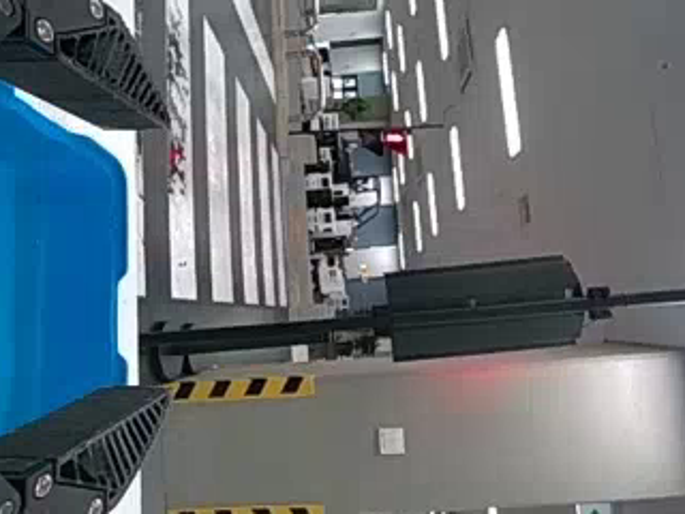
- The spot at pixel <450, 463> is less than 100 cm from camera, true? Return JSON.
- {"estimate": false}
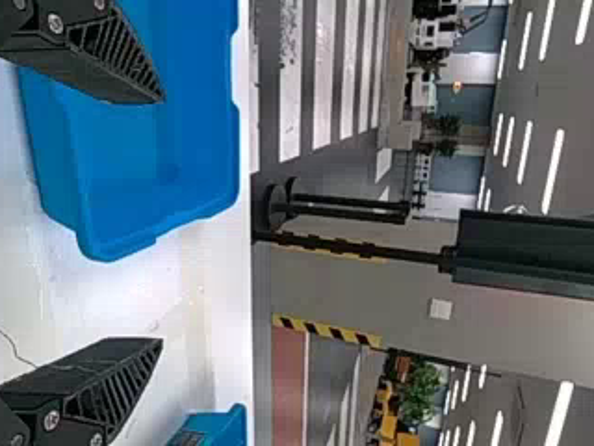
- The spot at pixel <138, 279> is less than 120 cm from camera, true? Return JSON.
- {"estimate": true}
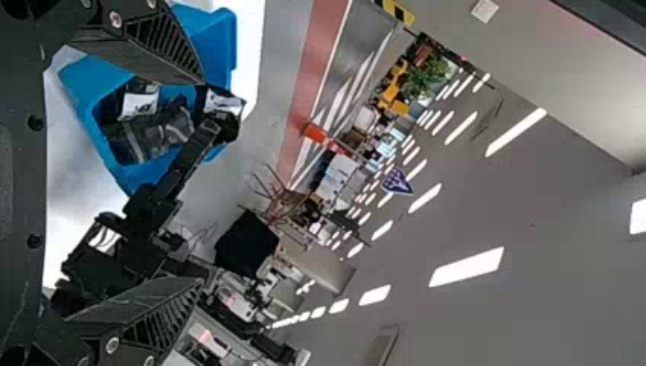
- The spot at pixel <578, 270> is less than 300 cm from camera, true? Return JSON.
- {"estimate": true}
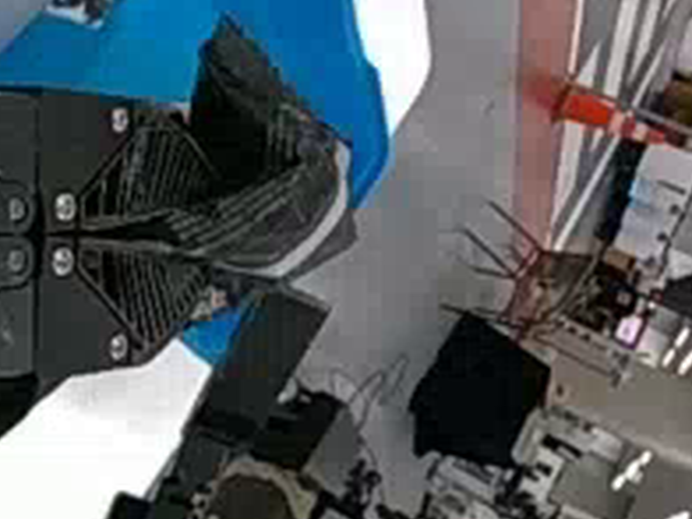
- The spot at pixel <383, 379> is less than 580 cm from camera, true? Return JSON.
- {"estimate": true}
